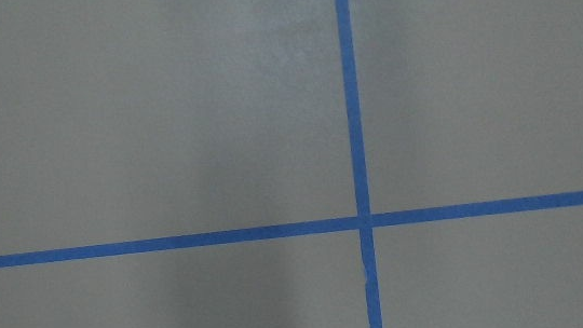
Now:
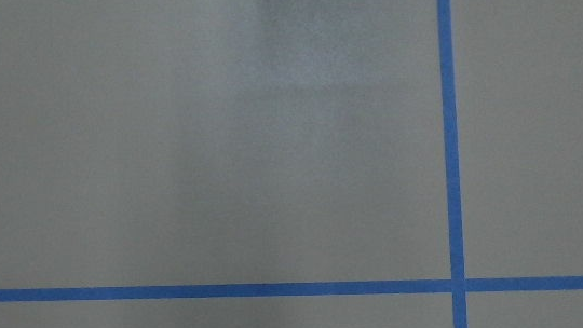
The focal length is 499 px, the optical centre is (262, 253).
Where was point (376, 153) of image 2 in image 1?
[278, 99]
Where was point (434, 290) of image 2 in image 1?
[342, 228]
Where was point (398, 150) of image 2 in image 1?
[299, 94]
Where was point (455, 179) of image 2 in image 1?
[356, 117]
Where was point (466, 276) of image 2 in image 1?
[372, 212]
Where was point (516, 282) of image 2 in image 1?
[421, 213]
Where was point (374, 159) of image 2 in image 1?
[276, 105]
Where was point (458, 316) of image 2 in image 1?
[366, 252]
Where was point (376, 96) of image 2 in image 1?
[274, 42]
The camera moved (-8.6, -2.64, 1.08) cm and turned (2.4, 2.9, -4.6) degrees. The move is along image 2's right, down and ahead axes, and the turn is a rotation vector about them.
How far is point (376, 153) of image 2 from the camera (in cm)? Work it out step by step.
In image 1: (278, 99)
Lens distortion: small
Corrected for the turn = (278, 99) rotated by (-2.4, -2.9, 4.6) degrees = (264, 122)
Parallax in x = 264 - 376 = -112 px
Pixels from centre = 264 - 262 = 2 px
Depth = (focal length · move right - pixels from centre · move ahead) / parallax = (499 · (-8.6) - 2 · 1.08) / (-112) = (-4291.4 - 2.16) / (-112) = -4293.56 / (-112) = 38.3 cm
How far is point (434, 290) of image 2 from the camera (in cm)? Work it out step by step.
In image 1: (342, 228)
Lens distortion: small
Corrected for the turn = (342, 228) rotated by (-2.4, -2.9, 4.6) degrees = (317, 254)
Parallax in x = 317 - 434 = -117 px
Pixels from centre = 317 - 262 = 55 px
Depth = (focal length · move right - pixels from centre · move ahead) / parallax = (499 · (-8.6) - 55 · 1.08) / (-117) = (-4291.4 - 59.4) / (-117) = -4350.8 / (-117) = 37.2 cm
